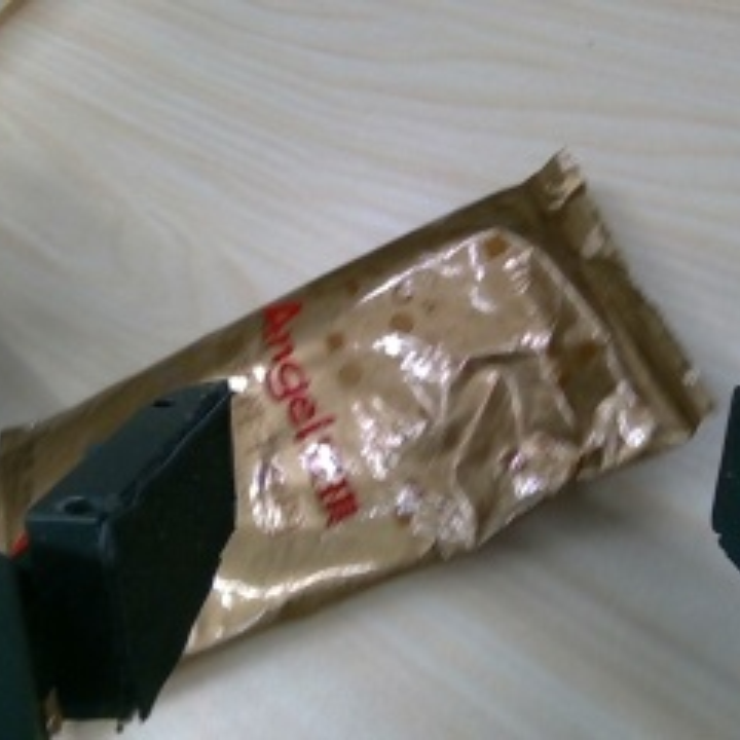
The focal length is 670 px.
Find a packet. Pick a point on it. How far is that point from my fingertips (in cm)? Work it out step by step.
Where the fingertips would meet: pixel (462, 408), depth ≈ 11.2 cm
Packet: pixel (467, 374), depth ≈ 16.3 cm
Ahead = object depth - fingertip depth = 16.3 - 11.2 = 5.1 cm
Right of the fingertips ≈ 0.5 cm
Down from the fingertips ≈ -0.5 cm
Straight-line distance = √(ahead² + right² + down²) = √(5.1² + 0.5² + (-0.5)²) = 5.1 cm
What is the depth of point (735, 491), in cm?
9.3
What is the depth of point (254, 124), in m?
0.26
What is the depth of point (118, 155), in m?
0.27
